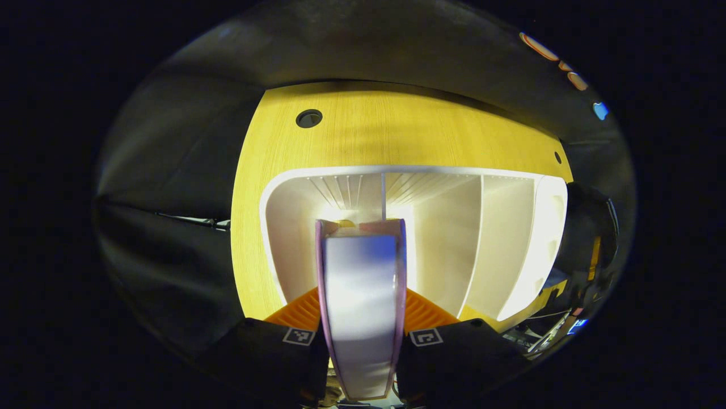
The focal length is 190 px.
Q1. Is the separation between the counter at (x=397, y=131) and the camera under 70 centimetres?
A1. Yes.

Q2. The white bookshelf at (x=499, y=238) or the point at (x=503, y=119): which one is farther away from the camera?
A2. The point at (x=503, y=119).

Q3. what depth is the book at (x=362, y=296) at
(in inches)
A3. 3 inches.

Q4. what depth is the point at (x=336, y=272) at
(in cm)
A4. 9 centimetres.

